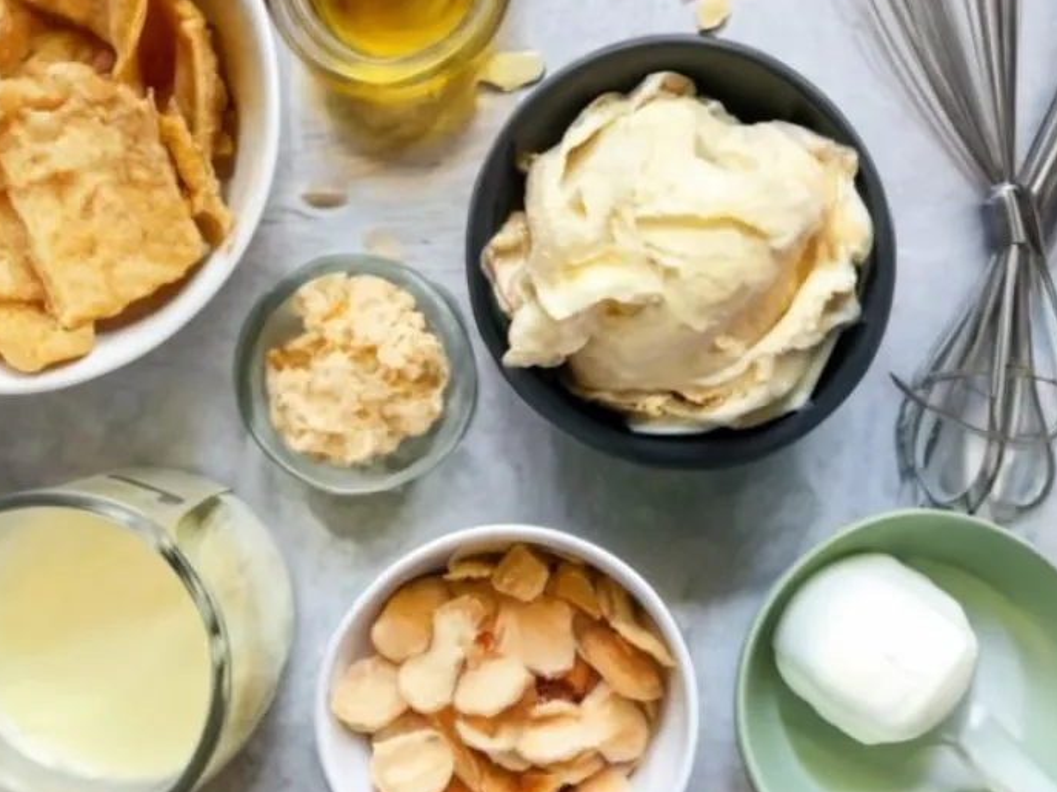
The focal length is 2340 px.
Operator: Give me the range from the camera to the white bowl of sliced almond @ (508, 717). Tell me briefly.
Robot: Somewhere near 70.4 centimeters.
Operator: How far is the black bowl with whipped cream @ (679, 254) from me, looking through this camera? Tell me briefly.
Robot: The depth is 66.5 centimeters.
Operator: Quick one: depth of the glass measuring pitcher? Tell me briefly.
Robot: I'd say 71.1 centimeters.
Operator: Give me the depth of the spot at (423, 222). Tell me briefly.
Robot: 75.6 centimeters from the camera.
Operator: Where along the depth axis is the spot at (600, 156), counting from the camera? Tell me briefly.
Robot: That's 68.1 centimeters.
